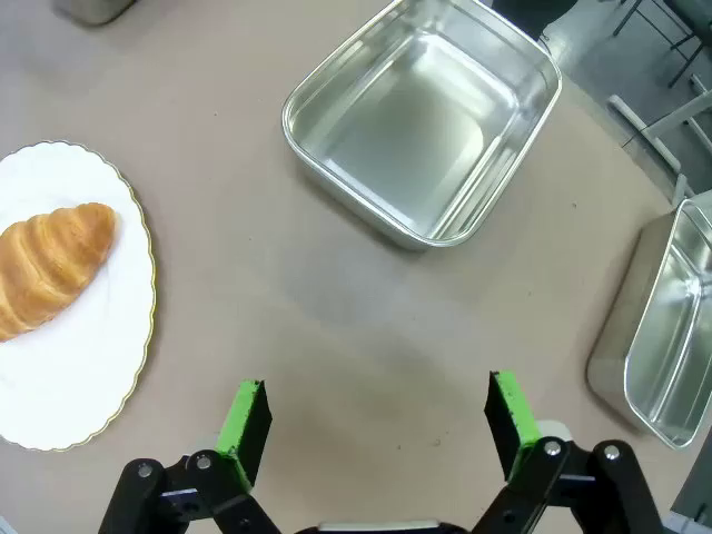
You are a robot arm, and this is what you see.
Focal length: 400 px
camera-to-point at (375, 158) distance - 261 millimetres
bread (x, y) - (50, 273)
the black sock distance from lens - not in the image
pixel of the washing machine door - no washing machine door in view
